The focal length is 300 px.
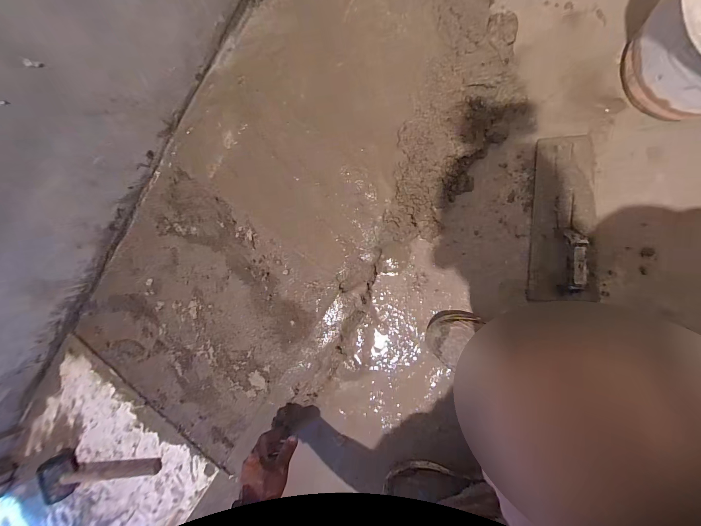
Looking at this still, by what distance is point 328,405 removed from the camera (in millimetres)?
654

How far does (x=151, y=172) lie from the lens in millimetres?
689

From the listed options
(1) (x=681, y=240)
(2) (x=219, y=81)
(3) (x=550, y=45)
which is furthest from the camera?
(2) (x=219, y=81)

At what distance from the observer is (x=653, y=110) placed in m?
0.511

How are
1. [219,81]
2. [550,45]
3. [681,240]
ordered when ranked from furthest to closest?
[219,81]
[550,45]
[681,240]

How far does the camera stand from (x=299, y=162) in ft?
2.040

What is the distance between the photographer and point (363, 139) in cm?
58.6

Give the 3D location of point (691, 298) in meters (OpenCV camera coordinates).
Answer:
(0.584, 0.061, 0.520)

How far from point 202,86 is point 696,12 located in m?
0.795

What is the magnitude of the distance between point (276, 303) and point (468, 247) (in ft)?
1.357

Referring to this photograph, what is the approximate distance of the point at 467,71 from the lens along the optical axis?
562 mm

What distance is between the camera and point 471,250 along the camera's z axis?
602 millimetres

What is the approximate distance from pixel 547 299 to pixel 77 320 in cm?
105.5

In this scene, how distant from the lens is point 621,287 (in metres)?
0.544

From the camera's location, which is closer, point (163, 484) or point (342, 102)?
point (342, 102)

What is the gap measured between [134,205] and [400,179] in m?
0.607

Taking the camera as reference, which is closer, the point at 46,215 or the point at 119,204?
the point at 46,215

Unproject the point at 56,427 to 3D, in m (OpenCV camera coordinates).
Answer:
(-0.740, 0.415, 0.765)

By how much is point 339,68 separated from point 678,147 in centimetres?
61.9

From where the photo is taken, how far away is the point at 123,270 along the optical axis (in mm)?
725

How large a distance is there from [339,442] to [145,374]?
0.474 metres

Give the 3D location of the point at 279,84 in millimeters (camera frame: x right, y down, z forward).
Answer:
(-149, -375, 639)

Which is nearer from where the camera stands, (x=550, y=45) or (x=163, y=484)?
(x=550, y=45)
